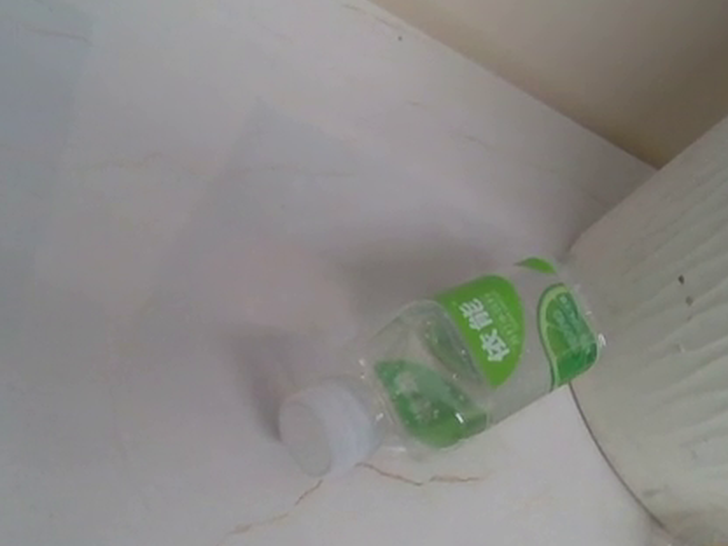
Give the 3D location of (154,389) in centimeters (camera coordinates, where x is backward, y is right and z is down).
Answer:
(-24.5, -7.6, 4.3)

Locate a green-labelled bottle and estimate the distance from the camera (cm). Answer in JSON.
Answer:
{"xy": [469, 368], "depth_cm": 25.3}

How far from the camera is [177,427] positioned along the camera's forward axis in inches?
9.56

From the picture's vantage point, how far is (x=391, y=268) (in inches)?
13.20

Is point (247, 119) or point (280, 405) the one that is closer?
point (280, 405)

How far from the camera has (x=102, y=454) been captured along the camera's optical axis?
225mm

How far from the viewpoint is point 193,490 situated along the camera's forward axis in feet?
0.770

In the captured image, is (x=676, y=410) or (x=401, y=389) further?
(x=676, y=410)

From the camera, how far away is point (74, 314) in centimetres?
24.4

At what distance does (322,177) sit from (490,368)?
13.5cm

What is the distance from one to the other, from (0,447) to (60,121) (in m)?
0.137

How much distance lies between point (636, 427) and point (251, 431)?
0.194 meters

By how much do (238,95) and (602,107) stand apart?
275 mm

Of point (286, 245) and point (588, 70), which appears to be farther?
point (588, 70)

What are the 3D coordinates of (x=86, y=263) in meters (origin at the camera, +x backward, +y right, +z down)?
(-0.256, -0.105, -0.004)

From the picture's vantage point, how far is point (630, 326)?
33.9 centimetres

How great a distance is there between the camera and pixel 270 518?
24.4 cm

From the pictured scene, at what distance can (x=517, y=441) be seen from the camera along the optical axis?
32.3 cm
